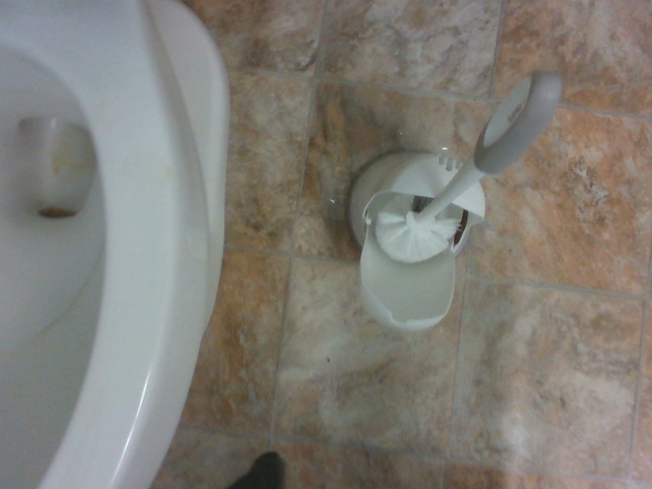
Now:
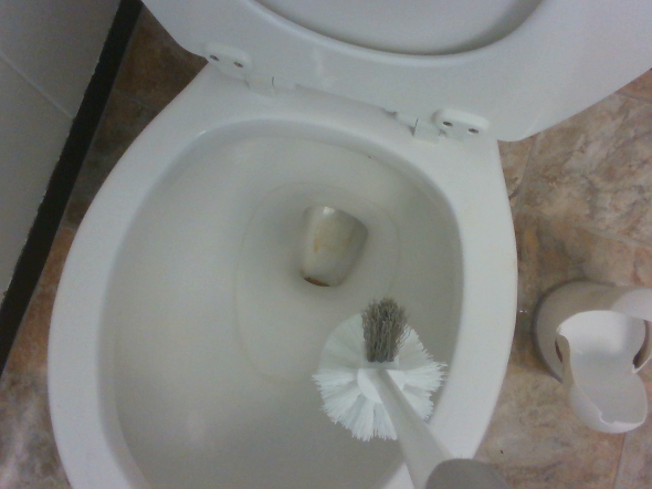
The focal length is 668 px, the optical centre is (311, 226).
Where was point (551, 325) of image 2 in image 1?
[360, 211]
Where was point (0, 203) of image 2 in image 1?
out of view
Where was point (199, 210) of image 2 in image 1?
out of view
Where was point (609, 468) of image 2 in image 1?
[447, 356]
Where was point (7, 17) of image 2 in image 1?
out of view
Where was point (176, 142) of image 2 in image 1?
out of view
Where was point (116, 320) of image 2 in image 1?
out of view
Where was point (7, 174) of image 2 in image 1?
out of view
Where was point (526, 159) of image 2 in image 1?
[319, 15]
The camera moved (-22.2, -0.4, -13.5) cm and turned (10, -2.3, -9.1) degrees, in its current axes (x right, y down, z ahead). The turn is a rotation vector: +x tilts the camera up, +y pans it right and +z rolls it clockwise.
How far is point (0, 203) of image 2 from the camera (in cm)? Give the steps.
Same point in image 1: out of view, so can't triangulate
Depth ≈ 73.3 cm
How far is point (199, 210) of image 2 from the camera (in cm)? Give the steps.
Same point in image 1: out of view, so can't triangulate
Depth ≈ 62.0 cm
